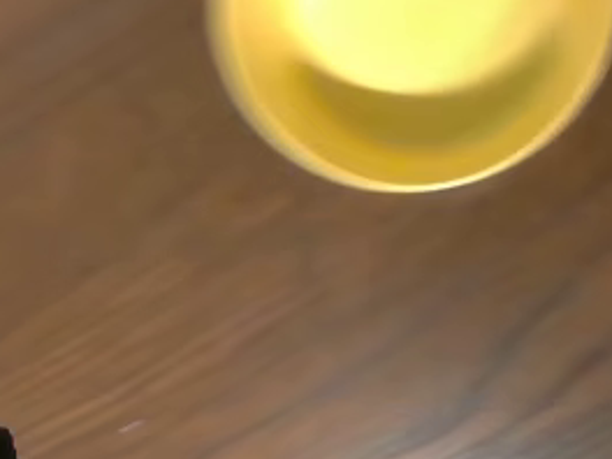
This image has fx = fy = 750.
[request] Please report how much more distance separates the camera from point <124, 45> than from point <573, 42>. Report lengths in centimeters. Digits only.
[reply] 5.9
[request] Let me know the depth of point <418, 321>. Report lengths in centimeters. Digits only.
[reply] 26.8
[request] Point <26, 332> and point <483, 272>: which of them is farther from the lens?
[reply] point <26, 332>
